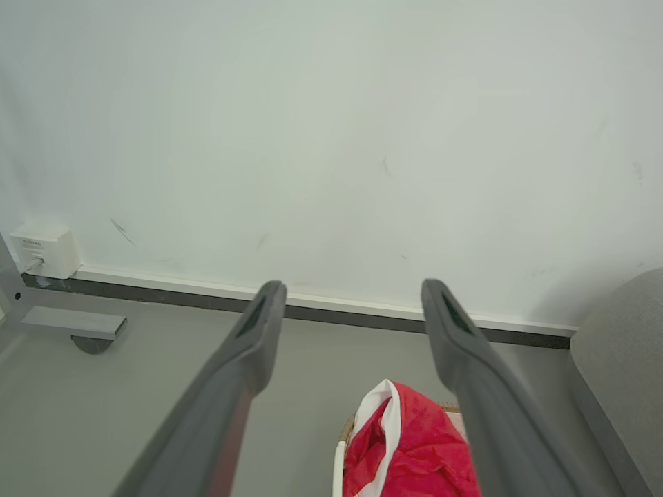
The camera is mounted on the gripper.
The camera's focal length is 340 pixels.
- Depth estimate for the spot at (35, 221), please. I need it in millimeters. Digits only.
= 653
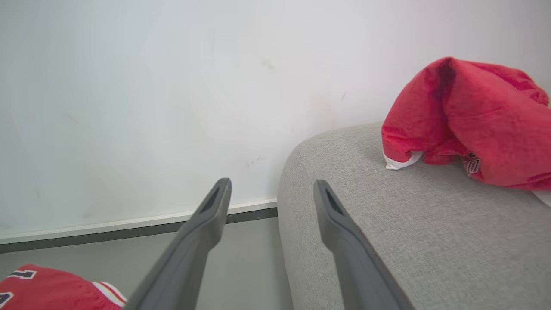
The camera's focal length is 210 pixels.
- Depth estimate for the spot at (505, 229), please. I need it in millimeters. Digits only.
= 158
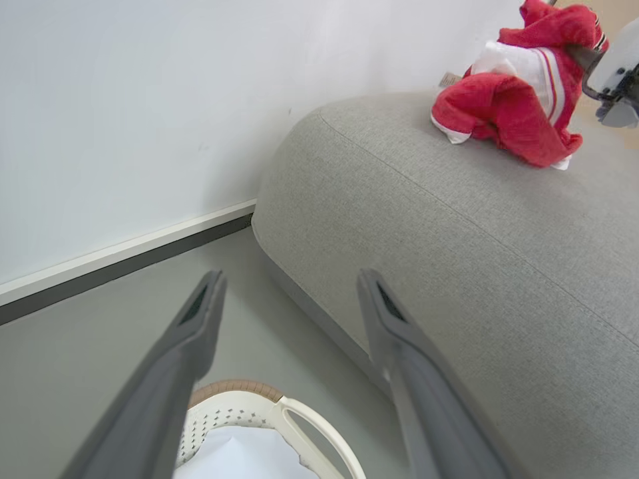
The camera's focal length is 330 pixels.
- Depth estimate for the spot at (428, 360), please. I need it in millimeters. Digits only.
= 72
